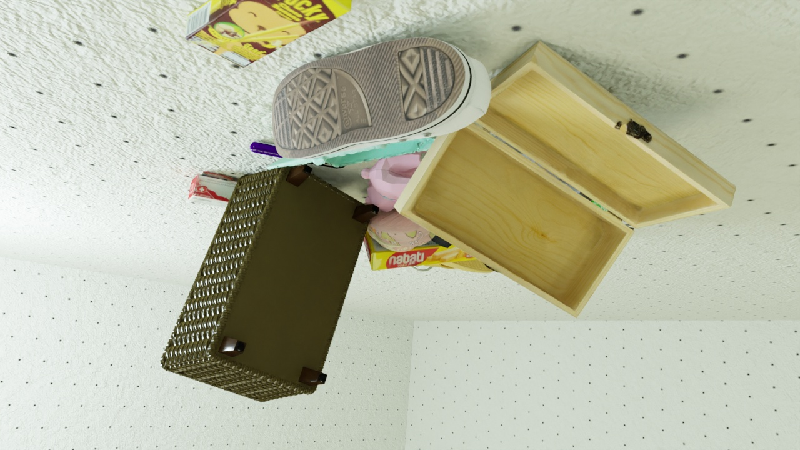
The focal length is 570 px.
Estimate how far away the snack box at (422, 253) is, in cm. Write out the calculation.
Edges: (367, 257), (473, 257)
Physical span parallel to the image plane ≈ 18.0 cm
Span in the image = 473 − 367 = 106 px
Distance = focal length × physical span / span in the image = 570 × 18.0 / 106 = 96.8 cm
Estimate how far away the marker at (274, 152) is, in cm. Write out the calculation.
Edges: (249, 147), (343, 166)
Physical span parallel to the image plane ≈ 13.2 cm
Span in the image = √((343 − 249)² + (166 − 147)²) = 96 px
Distance = focal length × physical span / span in the image = 570 × 13.2 / 96 = 78.4 cm
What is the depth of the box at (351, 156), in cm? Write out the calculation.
Edges: (268, 168), (430, 146)
Physical span parallel to the image plane ≈ 19.8 cm
Span in the image = √((430 − 268)² + (168 − 146)²) = 163 px
Distance = focal length × physical span / span in the image = 570 × 19.8 / 163 = 69.2 cm
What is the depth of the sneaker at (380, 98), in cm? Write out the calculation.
Edges: (271, 114), (488, 75)
Physical span parallel to the image plane ≈ 21.4 cm
Span in the image = √((488 − 271)² + (114 − 75)²) = 220 px
Distance = focal length × physical span / span in the image = 570 × 21.4 / 220 = 55.4 cm
